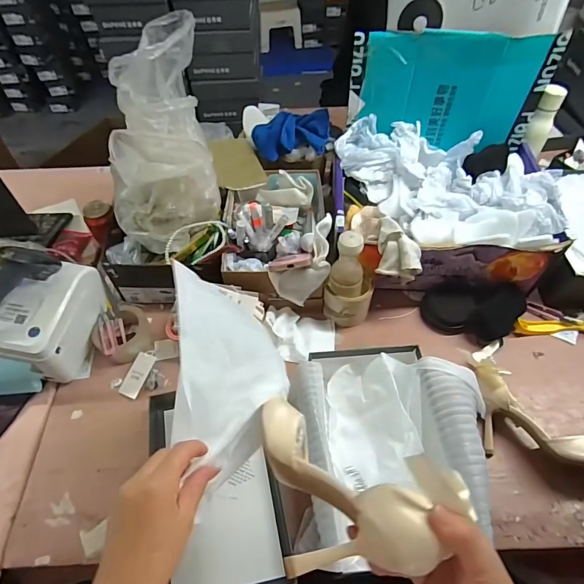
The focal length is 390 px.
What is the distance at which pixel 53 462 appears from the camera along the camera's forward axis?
590 millimetres

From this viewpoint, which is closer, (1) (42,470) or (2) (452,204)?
(1) (42,470)

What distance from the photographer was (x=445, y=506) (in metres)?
0.29

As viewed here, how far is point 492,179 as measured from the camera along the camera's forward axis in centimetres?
73.0

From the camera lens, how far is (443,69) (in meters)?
0.73

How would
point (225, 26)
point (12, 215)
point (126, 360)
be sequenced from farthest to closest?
point (225, 26)
point (12, 215)
point (126, 360)

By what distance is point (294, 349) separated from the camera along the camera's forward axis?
0.70 m

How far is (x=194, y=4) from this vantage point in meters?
0.83

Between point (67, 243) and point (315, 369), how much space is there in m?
0.63

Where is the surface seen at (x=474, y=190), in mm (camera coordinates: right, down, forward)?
(332, -181, 730)

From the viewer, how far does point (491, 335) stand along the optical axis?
0.70 meters

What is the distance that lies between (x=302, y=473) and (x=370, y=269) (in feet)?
1.41

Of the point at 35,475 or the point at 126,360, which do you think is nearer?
the point at 35,475

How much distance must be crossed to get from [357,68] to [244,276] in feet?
1.43

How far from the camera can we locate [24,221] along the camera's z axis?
0.80 metres

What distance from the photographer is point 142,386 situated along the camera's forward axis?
65.8 cm

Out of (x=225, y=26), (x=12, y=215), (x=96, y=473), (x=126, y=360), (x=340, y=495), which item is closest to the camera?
(x=340, y=495)

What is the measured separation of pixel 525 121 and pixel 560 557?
3.005 feet

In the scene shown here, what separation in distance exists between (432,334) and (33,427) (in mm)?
705

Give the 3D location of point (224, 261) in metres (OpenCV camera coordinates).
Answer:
(-0.125, -0.053, 0.722)

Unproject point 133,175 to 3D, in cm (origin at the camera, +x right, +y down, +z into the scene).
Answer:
(-26.2, -19.0, 65.8)

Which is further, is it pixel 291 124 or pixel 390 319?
pixel 291 124

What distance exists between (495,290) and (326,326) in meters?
0.32
